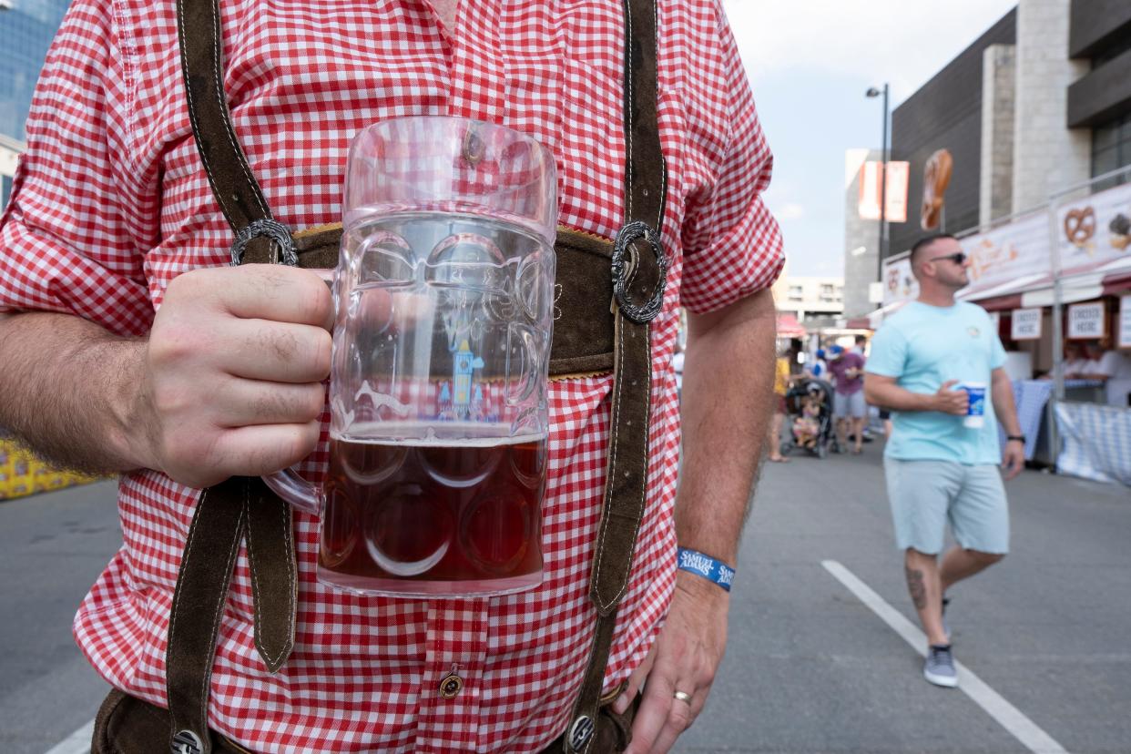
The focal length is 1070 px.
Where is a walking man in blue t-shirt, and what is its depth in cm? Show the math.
Pixel: (942, 439)
Endpoints: (939, 235), (952, 683)
Apparent size = √((952 − 939)² + (683 − 235)²) = 448 px
Real size ≈ 177.0 cm
Distance from the camera = focal length × real size ÷ apparent size = 1070 × 177.0 ÷ 448 = 422.7 cm
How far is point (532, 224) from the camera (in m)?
1.188
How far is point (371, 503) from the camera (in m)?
1.084
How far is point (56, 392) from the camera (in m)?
1.253
